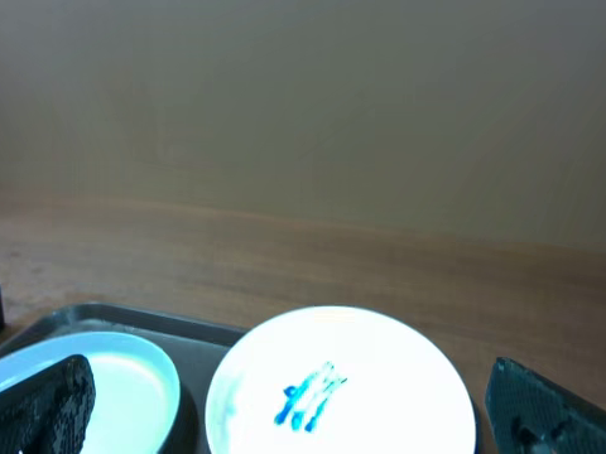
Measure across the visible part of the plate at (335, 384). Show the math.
Physical size ≈ 18.4 cm
Edge pixels: (212, 380), (461, 380)
Size in the image = 461 - 212 = 249 px
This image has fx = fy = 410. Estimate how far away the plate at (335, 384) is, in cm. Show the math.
Depth = focal length · physical size / size in the image = 410 · 18.4 / 249 = 30.3 cm
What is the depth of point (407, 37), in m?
0.518
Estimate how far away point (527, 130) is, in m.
0.517
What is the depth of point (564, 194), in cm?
53.2
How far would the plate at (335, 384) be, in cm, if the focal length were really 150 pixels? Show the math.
Depth = focal length · physical size / size in the image = 150 · 18.4 / 249 = 11.1 cm
